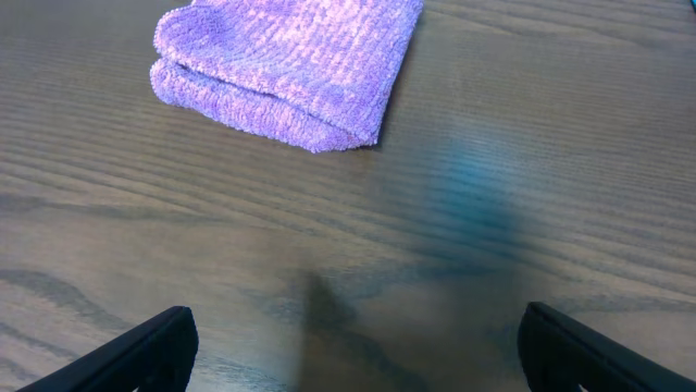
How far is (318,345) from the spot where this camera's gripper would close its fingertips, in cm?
8.1

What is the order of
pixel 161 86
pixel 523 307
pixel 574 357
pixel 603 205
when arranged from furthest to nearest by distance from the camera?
1. pixel 161 86
2. pixel 603 205
3. pixel 523 307
4. pixel 574 357

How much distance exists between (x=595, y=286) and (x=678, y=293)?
38mm

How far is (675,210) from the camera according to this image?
0.617ft

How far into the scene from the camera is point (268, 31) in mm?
233

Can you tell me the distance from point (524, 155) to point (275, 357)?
0.18m

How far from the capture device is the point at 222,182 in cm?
21.1

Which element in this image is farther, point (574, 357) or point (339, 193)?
point (339, 193)

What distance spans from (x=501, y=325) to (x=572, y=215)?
0.244 ft

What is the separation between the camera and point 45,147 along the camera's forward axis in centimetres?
23.0

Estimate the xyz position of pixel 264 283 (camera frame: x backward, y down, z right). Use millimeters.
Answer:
(-181, 45, -44)

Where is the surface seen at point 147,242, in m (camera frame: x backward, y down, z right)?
(-0.195, 0.025, -0.113)

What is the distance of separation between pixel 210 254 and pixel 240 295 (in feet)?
0.10

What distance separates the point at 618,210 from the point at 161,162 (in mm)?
267

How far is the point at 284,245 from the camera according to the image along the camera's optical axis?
19.0 centimetres

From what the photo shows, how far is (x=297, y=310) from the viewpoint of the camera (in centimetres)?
17.4

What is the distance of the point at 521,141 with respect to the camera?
8.42 inches

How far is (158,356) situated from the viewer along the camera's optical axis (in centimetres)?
8.3

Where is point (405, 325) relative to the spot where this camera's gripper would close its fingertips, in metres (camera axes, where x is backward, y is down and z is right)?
(-0.074, 0.028, 0.027)

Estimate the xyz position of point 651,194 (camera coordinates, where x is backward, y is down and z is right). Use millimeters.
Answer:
(-193, -1, 167)

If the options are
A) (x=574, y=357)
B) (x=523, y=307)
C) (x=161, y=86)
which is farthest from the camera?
(x=161, y=86)

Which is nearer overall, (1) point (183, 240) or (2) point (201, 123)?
(1) point (183, 240)

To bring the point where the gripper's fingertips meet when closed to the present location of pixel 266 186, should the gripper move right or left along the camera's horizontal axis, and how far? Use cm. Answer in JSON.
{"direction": "left", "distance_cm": 4.9}

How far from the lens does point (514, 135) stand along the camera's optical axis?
216 millimetres

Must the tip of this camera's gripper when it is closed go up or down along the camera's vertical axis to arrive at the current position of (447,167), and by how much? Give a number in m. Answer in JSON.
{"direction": "up", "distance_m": 0.051}

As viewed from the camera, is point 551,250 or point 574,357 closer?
point 574,357

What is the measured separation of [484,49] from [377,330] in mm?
206
